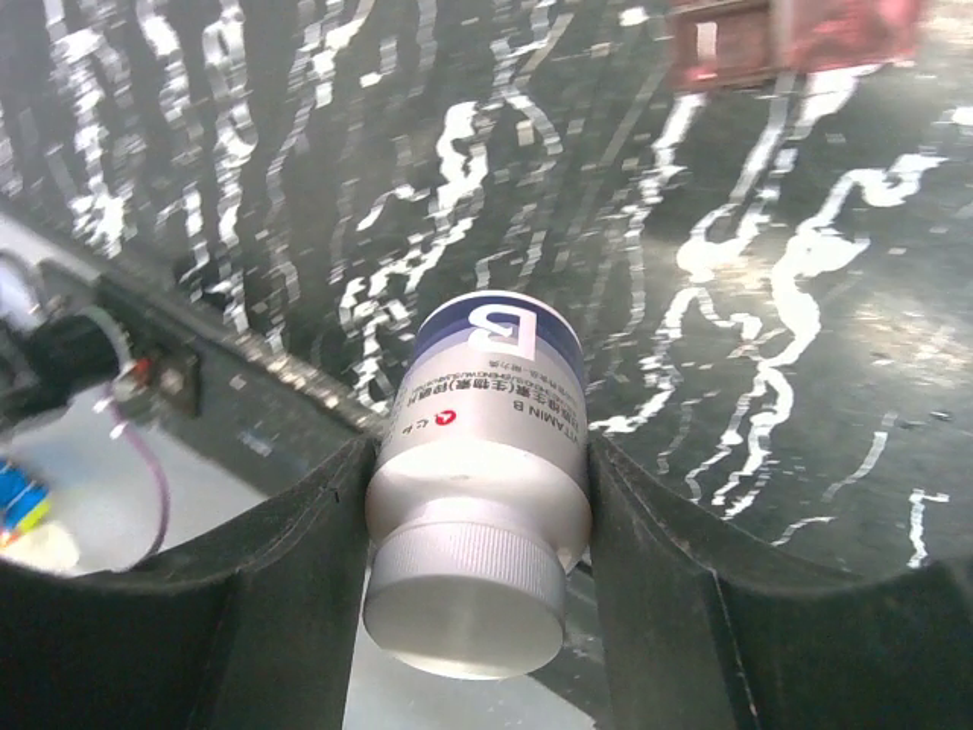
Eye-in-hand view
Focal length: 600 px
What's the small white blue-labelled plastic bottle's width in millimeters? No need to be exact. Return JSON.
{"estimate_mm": 45}
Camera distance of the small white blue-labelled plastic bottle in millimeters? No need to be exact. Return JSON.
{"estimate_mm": 125}
